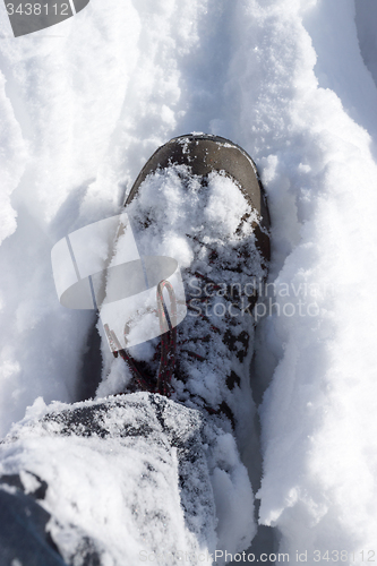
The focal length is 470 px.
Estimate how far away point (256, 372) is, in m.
0.383
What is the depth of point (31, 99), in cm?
37.0
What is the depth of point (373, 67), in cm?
45.0
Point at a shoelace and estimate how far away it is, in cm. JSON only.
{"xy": [164, 345], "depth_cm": 31.7}
